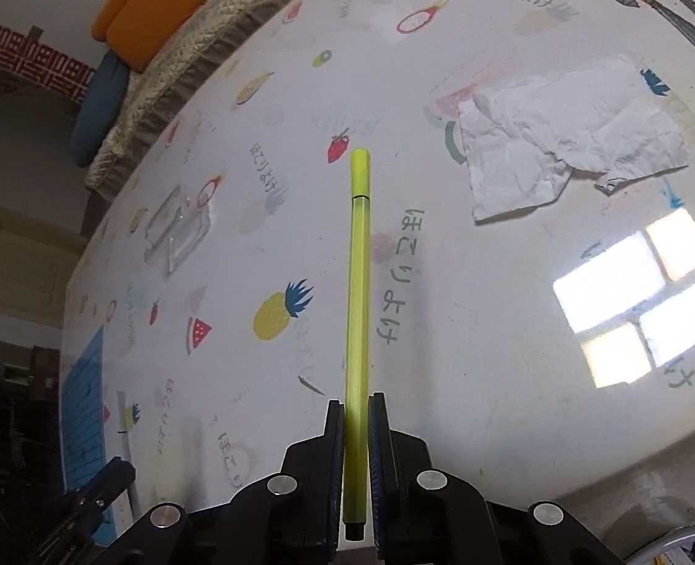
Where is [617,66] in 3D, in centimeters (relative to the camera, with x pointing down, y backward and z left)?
(-14.1, -16.3, -16.6)

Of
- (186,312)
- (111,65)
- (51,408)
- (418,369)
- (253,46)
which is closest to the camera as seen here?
(418,369)

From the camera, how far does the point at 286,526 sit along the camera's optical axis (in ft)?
0.216

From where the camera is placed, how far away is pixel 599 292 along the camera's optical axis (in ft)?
0.488

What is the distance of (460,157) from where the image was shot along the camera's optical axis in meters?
0.216

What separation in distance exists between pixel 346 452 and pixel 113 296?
1.814 feet

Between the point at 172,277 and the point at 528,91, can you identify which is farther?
the point at 172,277

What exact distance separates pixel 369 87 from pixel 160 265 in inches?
12.33

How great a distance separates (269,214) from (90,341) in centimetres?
49.4

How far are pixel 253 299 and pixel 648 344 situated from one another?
265 millimetres

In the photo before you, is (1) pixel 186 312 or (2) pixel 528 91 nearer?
(2) pixel 528 91

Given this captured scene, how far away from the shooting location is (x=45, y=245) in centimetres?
241.6

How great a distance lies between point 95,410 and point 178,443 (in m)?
0.298

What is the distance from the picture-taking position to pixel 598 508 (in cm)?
11.9

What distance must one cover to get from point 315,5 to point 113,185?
122.3 cm

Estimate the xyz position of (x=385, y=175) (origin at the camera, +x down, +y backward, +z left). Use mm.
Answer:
(-72, -247, -25)

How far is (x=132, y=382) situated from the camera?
40.0cm

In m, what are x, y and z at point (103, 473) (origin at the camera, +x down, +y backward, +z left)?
(0.129, -0.200, 0.174)

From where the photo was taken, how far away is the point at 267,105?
37.8 centimetres

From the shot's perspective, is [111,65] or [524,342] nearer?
[524,342]

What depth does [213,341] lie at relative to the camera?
1.016 ft

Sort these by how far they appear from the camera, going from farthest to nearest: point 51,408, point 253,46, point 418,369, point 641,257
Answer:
1. point 51,408
2. point 253,46
3. point 418,369
4. point 641,257

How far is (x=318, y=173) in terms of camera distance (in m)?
0.289
